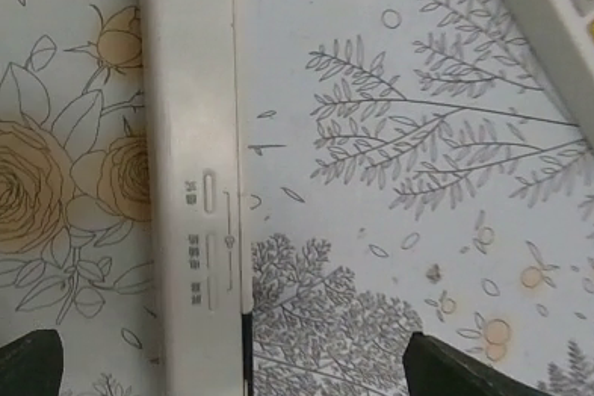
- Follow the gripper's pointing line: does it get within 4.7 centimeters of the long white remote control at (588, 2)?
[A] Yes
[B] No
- B
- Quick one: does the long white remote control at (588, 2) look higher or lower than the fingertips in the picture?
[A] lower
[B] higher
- B
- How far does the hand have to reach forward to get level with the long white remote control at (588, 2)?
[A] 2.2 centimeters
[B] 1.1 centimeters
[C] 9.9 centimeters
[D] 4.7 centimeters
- C
